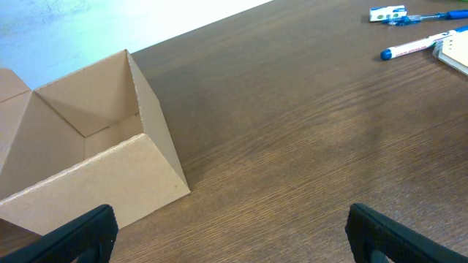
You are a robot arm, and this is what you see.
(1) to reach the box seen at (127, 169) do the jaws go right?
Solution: No.
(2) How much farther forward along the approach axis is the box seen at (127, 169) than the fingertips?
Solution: 10 cm.
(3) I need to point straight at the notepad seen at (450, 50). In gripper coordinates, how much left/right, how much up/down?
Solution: Right 28 cm, then up 3 cm.
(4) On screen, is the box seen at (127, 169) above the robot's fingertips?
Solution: Yes.
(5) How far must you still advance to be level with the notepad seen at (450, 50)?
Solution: 25 cm.
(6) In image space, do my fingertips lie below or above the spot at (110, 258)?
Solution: Above.
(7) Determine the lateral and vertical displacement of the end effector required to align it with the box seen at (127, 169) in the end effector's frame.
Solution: Left 9 cm, then down 5 cm.
